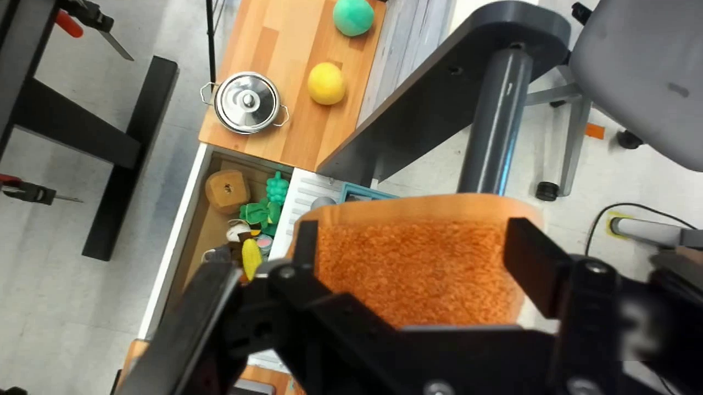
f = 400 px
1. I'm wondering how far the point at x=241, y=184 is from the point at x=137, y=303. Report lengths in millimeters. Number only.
662
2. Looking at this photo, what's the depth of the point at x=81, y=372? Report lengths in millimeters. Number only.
1066
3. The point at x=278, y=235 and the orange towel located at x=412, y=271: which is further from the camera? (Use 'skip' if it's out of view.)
point at x=278, y=235
